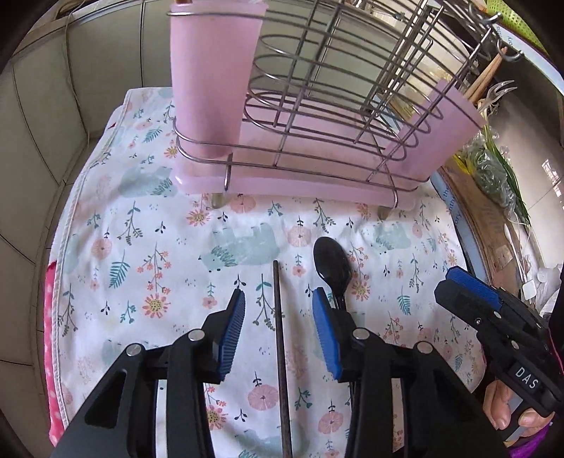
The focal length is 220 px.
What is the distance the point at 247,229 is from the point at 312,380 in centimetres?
14.0

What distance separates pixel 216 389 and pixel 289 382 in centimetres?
5.5

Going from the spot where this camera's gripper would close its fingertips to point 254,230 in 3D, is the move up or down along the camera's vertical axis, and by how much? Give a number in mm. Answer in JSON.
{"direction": "up", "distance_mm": 44}

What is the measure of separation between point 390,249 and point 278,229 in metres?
0.129

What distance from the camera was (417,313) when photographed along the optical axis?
0.195 m

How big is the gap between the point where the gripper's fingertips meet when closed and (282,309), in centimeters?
4.3

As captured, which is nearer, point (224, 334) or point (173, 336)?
point (224, 334)

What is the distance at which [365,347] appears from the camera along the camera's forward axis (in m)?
0.068

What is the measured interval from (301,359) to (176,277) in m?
0.118

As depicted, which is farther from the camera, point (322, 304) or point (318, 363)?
point (318, 363)

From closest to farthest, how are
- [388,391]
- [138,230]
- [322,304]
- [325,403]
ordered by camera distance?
[388,391]
[322,304]
[325,403]
[138,230]

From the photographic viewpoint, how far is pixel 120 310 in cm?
13.1

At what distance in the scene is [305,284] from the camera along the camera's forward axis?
0.182 m

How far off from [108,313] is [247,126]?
0.218m

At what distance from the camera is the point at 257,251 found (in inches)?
7.22

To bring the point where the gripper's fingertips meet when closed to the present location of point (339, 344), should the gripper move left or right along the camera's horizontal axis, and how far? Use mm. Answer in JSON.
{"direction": "right", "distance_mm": 22}

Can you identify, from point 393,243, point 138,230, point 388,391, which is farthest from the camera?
point 393,243

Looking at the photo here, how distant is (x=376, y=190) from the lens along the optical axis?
0.683 feet

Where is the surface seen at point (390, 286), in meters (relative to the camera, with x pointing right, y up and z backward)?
(0.116, -0.049, -0.204)

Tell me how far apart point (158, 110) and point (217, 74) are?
0.198 meters

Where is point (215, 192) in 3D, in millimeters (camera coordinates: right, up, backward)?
(-54, 40, -173)

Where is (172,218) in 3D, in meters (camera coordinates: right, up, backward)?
(-0.096, 0.020, -0.177)

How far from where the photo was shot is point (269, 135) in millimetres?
200

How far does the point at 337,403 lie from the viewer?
0.447 feet

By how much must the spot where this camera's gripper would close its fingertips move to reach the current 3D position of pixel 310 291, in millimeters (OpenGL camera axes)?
(26, -9, -50)

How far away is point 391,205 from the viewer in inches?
8.58
